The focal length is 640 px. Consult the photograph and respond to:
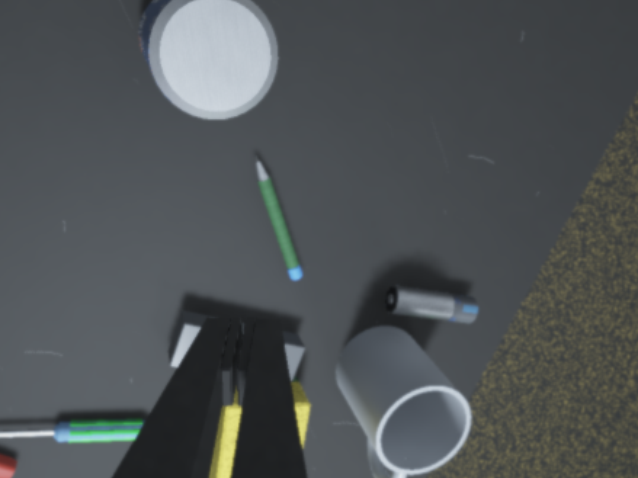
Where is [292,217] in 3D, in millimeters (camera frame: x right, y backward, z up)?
(-18, -439, 15)

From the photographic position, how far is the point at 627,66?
47.5 cm

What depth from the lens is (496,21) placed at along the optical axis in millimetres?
433

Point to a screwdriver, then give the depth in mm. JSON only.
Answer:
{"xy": [67, 430], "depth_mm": 433}

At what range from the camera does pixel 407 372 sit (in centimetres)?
43.1

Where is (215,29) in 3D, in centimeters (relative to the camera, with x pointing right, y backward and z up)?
(-4.1, -25.6, 8.4)

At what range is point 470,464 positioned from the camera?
5.636 ft

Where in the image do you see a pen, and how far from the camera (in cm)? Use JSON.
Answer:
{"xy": [278, 221], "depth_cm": 42.8}

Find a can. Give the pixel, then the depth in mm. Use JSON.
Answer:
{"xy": [210, 50], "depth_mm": 258}

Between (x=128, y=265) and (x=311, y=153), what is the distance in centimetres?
14.1

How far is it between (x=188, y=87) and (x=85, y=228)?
0.178 meters

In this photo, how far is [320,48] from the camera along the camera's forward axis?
40.5cm

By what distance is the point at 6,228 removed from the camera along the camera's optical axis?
0.389m

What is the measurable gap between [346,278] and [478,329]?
130 millimetres

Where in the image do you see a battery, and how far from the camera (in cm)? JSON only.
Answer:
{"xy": [430, 304], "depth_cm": 47.3}

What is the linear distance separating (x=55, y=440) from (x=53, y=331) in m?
0.085

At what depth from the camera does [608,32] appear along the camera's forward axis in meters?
0.460

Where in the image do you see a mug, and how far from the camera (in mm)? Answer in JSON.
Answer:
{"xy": [419, 422], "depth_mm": 478}

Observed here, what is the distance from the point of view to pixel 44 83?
36.7cm
